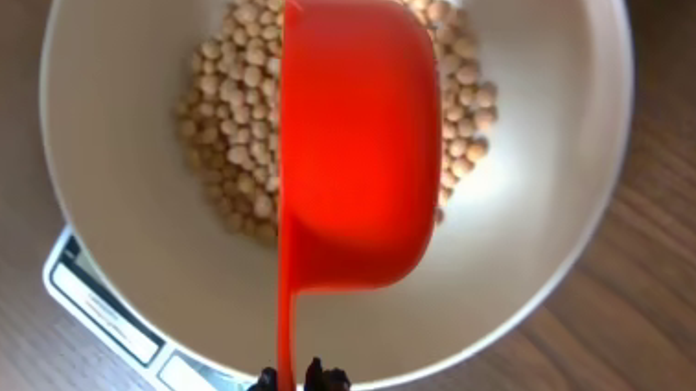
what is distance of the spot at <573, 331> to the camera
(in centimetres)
It's about 26.2 centimetres away.
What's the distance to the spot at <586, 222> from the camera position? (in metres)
The spot at <586, 222> sits about 0.157 metres away.
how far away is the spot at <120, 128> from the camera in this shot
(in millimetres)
The depth is 201 millimetres.
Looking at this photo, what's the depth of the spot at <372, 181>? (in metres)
Its depth is about 0.090 metres.
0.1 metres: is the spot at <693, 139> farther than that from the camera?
yep
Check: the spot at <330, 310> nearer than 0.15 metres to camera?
nope
